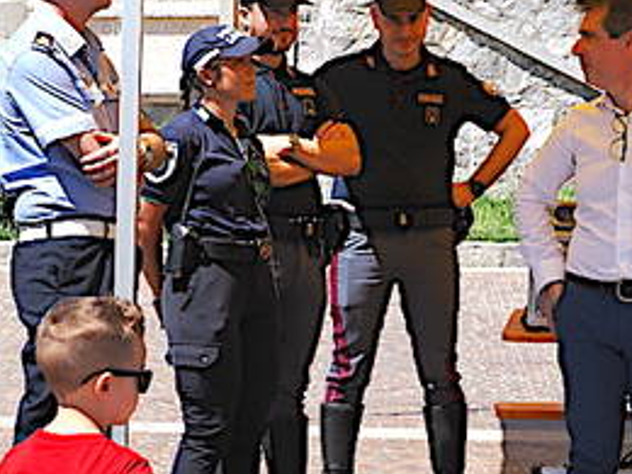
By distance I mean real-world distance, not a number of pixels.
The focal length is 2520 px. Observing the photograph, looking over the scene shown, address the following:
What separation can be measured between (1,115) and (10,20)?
23.6 m

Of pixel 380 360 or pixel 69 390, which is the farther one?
pixel 380 360

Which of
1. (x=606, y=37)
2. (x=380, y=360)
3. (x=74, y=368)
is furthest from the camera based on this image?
(x=380, y=360)

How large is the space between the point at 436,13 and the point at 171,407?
1678 centimetres

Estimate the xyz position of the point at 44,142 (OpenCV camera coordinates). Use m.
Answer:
(-0.78, -0.27, 7.22)

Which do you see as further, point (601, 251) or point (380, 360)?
point (380, 360)

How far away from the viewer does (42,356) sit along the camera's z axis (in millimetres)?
4676

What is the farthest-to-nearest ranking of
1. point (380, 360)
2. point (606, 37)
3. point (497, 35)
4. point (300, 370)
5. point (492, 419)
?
point (497, 35)
point (380, 360)
point (492, 419)
point (300, 370)
point (606, 37)

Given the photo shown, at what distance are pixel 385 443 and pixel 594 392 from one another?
192 inches

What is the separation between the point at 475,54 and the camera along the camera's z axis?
98.9 ft

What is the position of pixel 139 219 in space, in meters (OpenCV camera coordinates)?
(-0.57, -0.06, 8.20)

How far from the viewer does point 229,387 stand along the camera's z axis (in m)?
8.15

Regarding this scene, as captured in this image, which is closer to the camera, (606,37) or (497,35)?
(606,37)

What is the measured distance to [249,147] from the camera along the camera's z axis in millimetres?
8251

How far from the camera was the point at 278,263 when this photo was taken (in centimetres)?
891

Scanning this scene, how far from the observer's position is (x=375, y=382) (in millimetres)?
15293

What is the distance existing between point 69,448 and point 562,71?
2542 centimetres

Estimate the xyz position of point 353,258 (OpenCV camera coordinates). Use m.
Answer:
(0.15, 0.08, 9.77)

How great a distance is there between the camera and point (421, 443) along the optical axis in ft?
41.5

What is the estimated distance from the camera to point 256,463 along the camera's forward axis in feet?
27.7

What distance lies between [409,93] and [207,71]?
177 centimetres

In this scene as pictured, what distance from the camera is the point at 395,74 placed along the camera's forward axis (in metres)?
9.75

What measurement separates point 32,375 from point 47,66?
92cm
